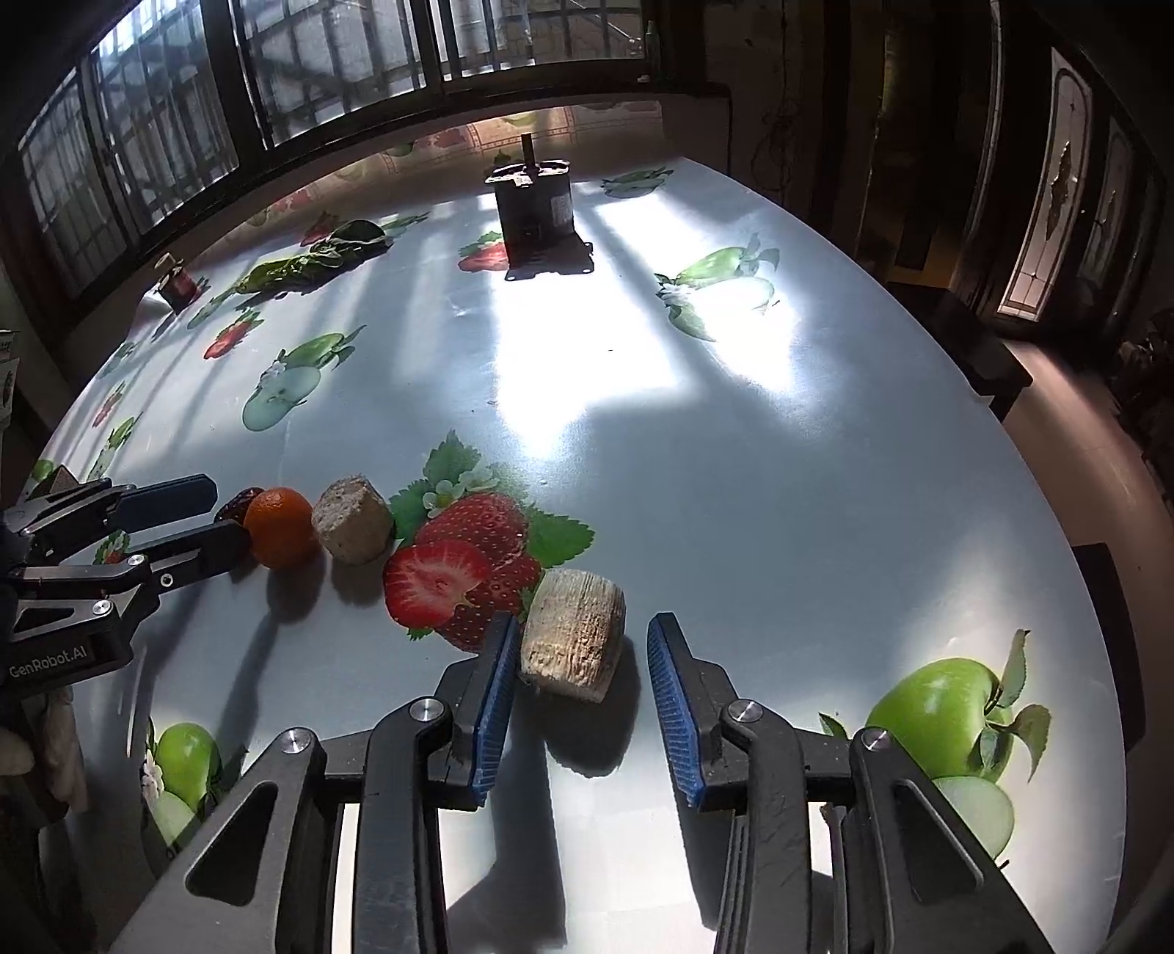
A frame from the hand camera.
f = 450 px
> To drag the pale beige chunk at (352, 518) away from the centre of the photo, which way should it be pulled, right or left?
left
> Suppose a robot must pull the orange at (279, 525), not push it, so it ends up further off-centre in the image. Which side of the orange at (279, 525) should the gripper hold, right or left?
left
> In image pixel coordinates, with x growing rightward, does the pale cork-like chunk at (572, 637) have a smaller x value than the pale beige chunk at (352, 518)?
no
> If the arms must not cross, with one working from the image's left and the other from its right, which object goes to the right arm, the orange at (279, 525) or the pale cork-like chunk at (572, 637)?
the pale cork-like chunk
